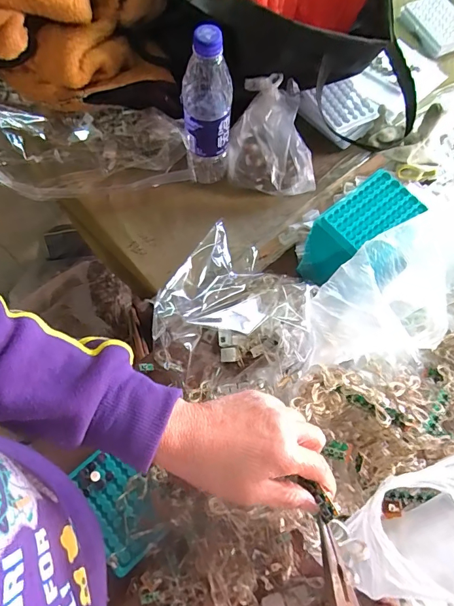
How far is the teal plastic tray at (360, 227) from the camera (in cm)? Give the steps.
Edge pixels: (297, 272), (410, 192)
Actual size ≈ 19.9 cm
Apparent size = √((410 - 297)² + (272 - 192)²) = 138 px
Focal length ≈ 400 px
Distance = focal length × actual size / apparent size = 400 × 19.9 / 138 = 57.7 cm
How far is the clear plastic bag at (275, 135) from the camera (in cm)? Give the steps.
Edge pixels: (272, 74), (272, 195)
Actual size ≈ 19.2 cm
Apparent size = 195 - 74 = 121 px
Distance = focal length × actual size / apparent size = 400 × 19.2 / 121 = 63.5 cm
